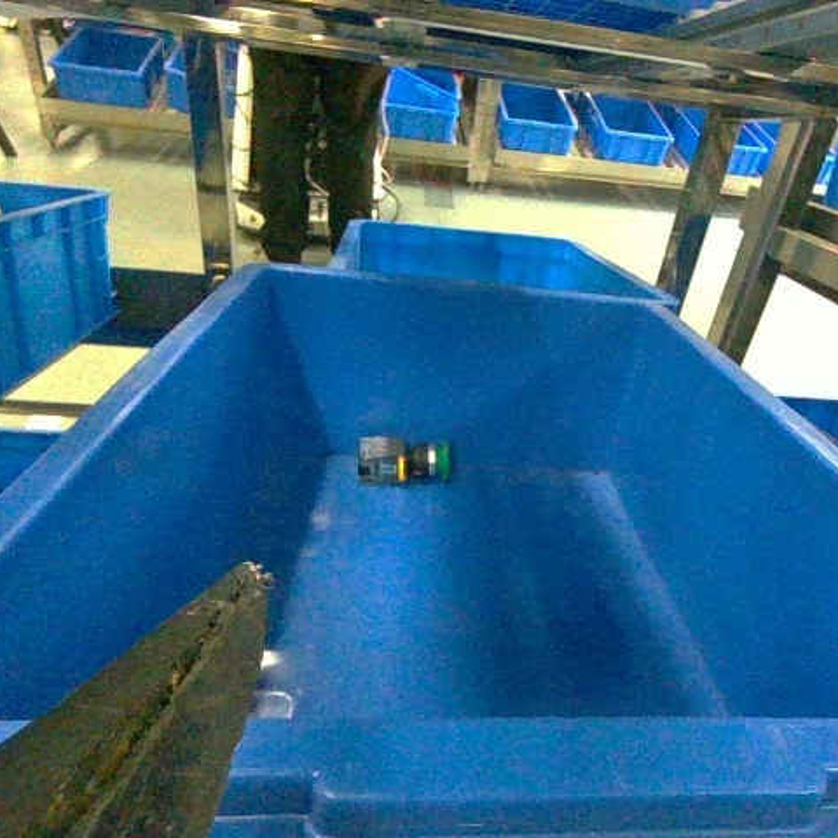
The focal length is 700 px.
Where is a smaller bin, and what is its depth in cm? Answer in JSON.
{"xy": [480, 254], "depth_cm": 101.3}
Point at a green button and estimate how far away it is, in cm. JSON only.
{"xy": [405, 460], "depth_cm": 60.4}
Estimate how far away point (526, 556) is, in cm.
54.1
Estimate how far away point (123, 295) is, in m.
0.954
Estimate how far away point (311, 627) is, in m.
0.447
